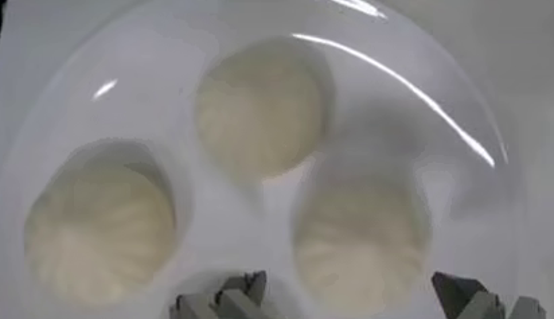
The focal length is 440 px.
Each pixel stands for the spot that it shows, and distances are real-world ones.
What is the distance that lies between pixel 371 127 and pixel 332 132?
2.6 centimetres

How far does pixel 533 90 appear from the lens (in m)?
0.291

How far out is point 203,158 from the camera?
298 millimetres

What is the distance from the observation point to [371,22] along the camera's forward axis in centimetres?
28.8

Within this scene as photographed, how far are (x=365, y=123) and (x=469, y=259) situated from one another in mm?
113

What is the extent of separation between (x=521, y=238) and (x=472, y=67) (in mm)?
122

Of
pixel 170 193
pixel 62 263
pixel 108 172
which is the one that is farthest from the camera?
pixel 170 193

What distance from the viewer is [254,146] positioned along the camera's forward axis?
0.972ft

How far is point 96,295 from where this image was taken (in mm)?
251

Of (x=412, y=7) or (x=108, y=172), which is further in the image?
(x=412, y=7)

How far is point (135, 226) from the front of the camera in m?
0.255

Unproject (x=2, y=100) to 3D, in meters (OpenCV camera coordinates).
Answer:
(-0.182, -0.039, 0.319)

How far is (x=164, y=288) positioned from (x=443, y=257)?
0.590 ft

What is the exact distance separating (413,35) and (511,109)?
8.7 centimetres

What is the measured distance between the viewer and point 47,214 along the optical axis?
0.251m

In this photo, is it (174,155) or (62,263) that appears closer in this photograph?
(62,263)

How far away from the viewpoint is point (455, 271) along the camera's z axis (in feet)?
0.889

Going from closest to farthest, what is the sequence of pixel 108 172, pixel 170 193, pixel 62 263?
pixel 62 263 → pixel 108 172 → pixel 170 193

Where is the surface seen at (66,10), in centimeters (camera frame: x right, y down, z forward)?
(-14.4, -10.3, 32.7)

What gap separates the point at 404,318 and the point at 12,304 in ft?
0.783

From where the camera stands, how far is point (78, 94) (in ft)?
0.967

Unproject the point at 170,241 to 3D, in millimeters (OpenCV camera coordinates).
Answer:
(-64, 50, 274)

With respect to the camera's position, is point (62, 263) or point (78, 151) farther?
point (78, 151)
